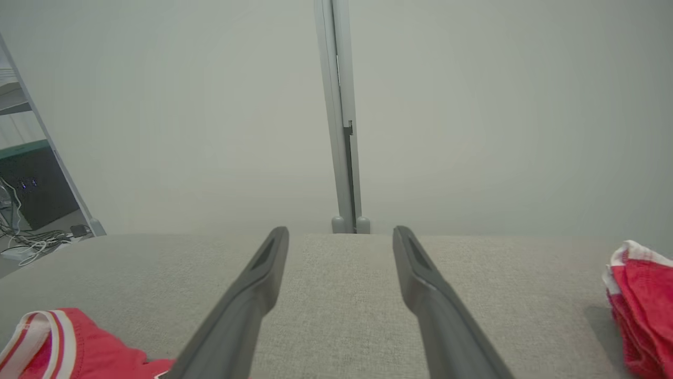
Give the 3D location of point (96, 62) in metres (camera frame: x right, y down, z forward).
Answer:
(-0.672, -0.416, 0.702)

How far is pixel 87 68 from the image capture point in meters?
0.715

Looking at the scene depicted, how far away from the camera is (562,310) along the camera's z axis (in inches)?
9.44

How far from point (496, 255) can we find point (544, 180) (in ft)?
1.320

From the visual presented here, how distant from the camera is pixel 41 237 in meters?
1.429

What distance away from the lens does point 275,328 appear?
9.91 inches

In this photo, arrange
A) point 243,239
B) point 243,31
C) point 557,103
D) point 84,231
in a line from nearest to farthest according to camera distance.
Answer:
point 243,239 → point 557,103 → point 243,31 → point 84,231

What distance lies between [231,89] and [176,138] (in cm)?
24.2

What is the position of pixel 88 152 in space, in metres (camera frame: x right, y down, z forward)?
(-0.830, -0.195, 0.850)

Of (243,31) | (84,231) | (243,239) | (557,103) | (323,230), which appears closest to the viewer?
(243,239)

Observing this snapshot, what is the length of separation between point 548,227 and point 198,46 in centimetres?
98.5

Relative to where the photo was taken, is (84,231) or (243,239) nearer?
(243,239)

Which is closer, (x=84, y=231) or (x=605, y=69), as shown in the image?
(x=605, y=69)

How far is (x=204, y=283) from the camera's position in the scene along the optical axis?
13.01 inches

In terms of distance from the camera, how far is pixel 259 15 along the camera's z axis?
0.576 meters

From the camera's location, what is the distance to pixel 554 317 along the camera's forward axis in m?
0.235

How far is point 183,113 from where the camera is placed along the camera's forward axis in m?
0.719

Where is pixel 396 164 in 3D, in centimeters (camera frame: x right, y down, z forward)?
(15.4, -11.6, 65.6)

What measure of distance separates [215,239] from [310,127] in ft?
1.200

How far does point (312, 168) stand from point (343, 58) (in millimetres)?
275

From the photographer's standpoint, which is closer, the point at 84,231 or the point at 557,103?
the point at 557,103

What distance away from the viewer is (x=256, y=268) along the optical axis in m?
0.084

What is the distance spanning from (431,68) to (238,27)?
1.476 ft
